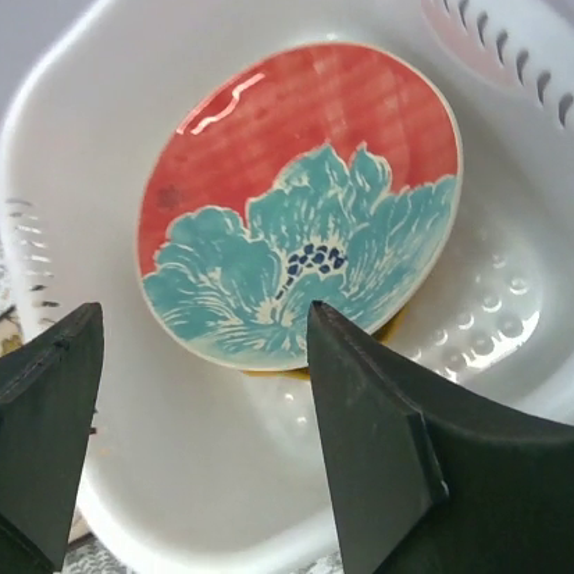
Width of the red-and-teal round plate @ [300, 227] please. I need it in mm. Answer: 207
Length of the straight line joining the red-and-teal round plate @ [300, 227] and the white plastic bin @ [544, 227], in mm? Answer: 135
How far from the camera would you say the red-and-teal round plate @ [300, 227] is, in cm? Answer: 33.4
